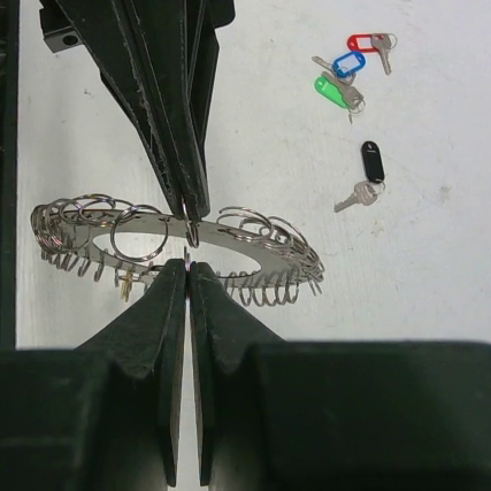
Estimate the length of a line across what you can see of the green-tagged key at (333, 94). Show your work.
Real span ≈ 4.6 cm
Edges: (316, 80), (348, 106)
Apparent span = √((348 - 316)² + (106 - 80)²) = 41 px
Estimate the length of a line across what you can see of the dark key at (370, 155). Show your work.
Real span ≈ 4.6 cm
Edges: (368, 141), (376, 182)
Apparent span = √((376 - 368)² + (182 - 141)²) = 42 px
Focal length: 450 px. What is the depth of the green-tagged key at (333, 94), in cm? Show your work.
Distance from the camera = focal length · real span / apparent span = 450 · 4.6 / 41 = 50.5 cm
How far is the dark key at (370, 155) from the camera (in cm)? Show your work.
Distance from the camera = focal length · real span / apparent span = 450 · 4.6 / 42 = 49.3 cm
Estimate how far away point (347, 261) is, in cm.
44.5
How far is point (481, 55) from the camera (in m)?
0.56
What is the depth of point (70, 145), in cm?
42.8
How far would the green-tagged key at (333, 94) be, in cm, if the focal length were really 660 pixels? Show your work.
Distance from the camera = focal length · real span / apparent span = 660 · 4.6 / 41 = 74.0 cm
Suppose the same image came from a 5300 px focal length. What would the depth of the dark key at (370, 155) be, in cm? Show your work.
Distance from the camera = focal length · real span / apparent span = 5300 · 4.6 / 42 = 580.5 cm
